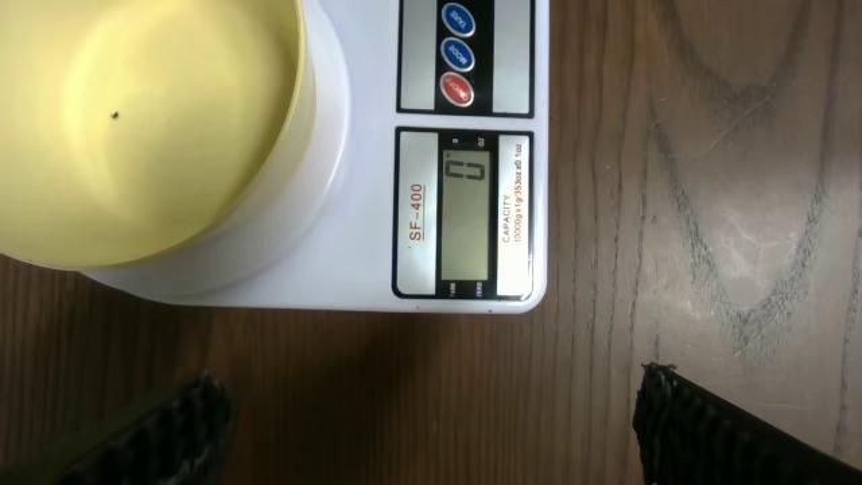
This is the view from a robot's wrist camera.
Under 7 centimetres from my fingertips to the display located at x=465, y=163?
No
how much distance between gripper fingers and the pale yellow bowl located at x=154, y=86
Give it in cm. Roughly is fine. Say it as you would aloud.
Fifteen centimetres
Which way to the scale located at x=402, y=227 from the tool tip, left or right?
Left
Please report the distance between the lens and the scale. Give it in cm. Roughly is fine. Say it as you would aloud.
Seventeen centimetres
